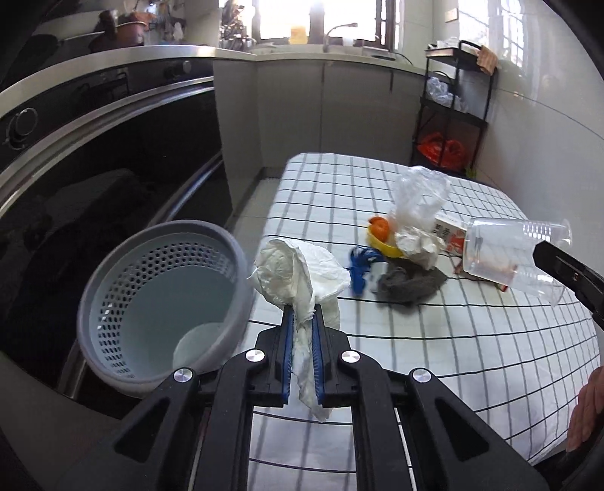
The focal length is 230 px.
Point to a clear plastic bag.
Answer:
[419, 196]

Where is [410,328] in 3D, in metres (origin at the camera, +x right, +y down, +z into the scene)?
(0.123, 0.085, 0.234)

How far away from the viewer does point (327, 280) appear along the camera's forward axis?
0.133 metres

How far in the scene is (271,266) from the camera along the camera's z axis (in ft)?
0.430

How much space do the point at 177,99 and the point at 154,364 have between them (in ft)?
2.073

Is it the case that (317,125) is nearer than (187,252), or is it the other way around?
(187,252)

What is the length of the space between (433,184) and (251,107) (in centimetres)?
108.9

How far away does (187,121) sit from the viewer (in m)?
0.531

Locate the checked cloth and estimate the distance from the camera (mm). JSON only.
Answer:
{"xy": [434, 359], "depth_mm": 203}

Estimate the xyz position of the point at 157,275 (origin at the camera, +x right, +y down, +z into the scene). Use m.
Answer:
(-0.266, 0.041, 0.365)

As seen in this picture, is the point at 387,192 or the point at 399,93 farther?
the point at 399,93

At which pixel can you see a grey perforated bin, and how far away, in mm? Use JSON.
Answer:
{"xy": [162, 302], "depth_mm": 382}

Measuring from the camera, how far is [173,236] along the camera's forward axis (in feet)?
1.121

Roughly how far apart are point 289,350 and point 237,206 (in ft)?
3.451

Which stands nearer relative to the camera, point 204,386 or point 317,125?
point 204,386

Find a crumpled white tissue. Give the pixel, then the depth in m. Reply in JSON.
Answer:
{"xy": [298, 272], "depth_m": 0.129}

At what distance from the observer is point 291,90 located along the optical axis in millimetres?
1011

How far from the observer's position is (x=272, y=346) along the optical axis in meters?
0.088

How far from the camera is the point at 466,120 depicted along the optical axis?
2.182 ft

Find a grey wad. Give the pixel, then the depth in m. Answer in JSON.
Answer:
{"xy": [412, 285], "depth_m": 0.229}

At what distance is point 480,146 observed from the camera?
2.384 ft

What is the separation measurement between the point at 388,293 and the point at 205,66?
809mm

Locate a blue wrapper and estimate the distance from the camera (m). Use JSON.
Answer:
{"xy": [361, 264], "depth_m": 0.283}
